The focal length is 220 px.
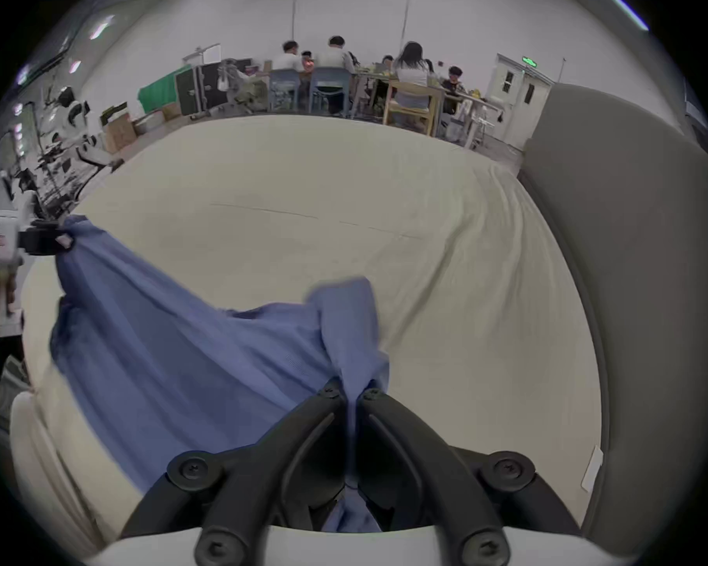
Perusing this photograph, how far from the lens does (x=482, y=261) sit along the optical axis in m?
0.367

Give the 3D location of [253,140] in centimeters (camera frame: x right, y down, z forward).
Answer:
(-37.0, -53.3, 65.9)

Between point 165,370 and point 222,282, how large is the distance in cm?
15.6

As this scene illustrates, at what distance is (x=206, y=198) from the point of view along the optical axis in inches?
16.47

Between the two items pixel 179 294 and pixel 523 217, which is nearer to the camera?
pixel 179 294

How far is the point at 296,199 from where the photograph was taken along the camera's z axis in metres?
0.422

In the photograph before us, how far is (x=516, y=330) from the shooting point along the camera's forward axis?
0.942ft

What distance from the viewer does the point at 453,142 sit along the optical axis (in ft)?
8.666

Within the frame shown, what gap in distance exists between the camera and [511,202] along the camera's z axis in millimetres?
548

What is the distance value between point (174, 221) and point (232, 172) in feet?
0.702

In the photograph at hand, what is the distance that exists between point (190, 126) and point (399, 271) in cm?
167.9

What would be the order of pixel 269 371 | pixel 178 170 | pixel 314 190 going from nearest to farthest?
pixel 269 371 → pixel 314 190 → pixel 178 170

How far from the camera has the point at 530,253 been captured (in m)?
0.409

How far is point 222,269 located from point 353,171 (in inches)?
15.33

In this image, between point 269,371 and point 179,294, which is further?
point 179,294

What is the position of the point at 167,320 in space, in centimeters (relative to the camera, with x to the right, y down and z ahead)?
(-25.1, 4.9, 22.6)

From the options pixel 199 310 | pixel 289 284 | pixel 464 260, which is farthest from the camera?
pixel 464 260

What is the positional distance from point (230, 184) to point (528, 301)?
2.259 feet

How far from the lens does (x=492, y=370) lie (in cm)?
24.9

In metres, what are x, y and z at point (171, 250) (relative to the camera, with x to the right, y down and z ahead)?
(-0.339, -0.063, 0.319)

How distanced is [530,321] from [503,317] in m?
0.065

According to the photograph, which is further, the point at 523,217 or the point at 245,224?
the point at 523,217

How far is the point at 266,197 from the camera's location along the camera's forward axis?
16.65 inches
